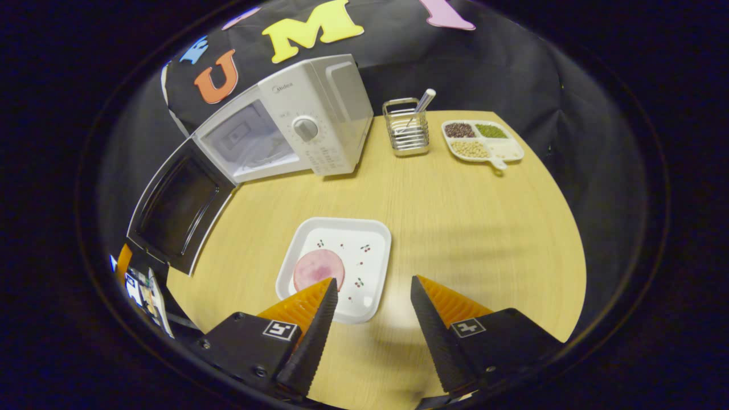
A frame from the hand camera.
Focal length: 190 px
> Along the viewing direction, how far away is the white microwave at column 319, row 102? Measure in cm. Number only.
21.8
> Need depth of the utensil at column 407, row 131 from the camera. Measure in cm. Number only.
37.8
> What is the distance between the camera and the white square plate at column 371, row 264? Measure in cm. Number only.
23.1
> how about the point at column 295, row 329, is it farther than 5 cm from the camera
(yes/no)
Yes.
